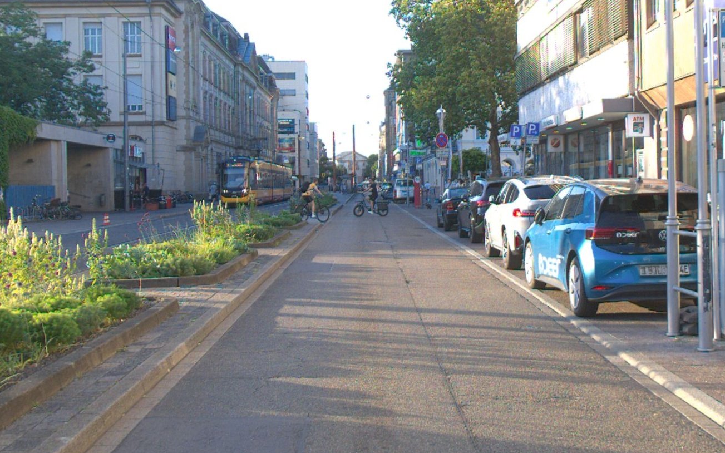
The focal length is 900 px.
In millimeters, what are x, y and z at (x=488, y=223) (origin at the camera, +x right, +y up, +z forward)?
(2683, 49, 19039)

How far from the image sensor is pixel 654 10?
852 inches

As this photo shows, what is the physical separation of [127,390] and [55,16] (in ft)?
258

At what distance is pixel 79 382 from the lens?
6.59 metres

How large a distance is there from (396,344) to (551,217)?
449cm

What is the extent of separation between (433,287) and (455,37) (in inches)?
1647

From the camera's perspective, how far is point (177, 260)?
13.1 metres

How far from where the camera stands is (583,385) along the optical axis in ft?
22.9

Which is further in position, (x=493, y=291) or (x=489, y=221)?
(x=489, y=221)

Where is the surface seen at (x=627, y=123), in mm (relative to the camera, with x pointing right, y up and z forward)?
(6842, 2517, 22871)

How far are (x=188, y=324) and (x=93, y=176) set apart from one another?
51.7 m

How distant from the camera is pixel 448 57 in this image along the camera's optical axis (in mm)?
53425

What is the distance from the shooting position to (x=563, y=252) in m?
11.3

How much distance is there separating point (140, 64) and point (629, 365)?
2983 inches

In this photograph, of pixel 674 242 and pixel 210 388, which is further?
pixel 674 242

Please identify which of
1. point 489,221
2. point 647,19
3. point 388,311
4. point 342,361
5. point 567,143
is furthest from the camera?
point 567,143

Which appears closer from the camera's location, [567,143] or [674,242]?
[674,242]

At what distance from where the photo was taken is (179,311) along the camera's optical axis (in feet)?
33.9

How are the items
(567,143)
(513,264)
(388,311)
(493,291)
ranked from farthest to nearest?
(567,143)
(513,264)
(493,291)
(388,311)

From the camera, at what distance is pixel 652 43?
2131 centimetres

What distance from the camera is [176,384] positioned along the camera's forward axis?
282 inches

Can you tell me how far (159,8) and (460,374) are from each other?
249 feet

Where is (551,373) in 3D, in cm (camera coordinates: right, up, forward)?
(156, -116, 744)
